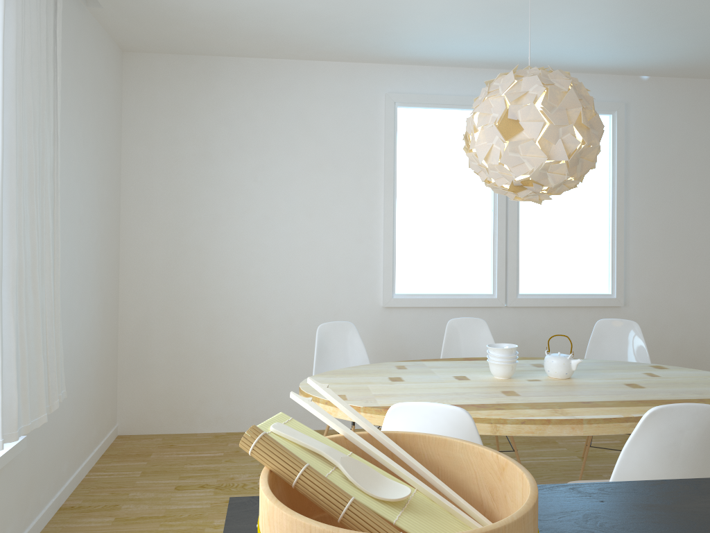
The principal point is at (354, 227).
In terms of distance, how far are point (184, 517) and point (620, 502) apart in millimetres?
2577

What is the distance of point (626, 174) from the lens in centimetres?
481

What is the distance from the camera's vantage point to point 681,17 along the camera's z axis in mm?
3556

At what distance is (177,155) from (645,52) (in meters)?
3.34

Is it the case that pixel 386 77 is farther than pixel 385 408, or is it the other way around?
pixel 386 77

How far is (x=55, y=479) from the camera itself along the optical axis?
3.12 metres

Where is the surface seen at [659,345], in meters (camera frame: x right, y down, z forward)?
(2.39, 0.92, 4.82)

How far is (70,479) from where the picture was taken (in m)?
3.33

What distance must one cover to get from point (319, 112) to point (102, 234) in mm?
1730

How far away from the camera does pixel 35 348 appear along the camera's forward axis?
252 cm

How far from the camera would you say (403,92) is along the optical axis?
15.1ft

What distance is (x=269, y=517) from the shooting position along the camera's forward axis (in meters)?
0.75

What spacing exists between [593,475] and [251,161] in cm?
303

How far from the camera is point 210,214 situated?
441 centimetres

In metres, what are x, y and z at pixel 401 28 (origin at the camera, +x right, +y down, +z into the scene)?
(0.28, -1.23, 3.79)

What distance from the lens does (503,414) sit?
2.39m

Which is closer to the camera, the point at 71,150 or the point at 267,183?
the point at 71,150

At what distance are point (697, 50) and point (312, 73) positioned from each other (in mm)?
2663

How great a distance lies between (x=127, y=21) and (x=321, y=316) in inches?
92.1

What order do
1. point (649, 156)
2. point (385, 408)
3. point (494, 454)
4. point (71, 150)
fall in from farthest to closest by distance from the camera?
point (649, 156), point (71, 150), point (385, 408), point (494, 454)

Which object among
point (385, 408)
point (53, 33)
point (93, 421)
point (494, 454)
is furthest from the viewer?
point (93, 421)

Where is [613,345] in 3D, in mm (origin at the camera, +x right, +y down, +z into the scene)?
(1666, 756, 3949)

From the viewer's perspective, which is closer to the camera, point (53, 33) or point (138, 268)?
point (53, 33)
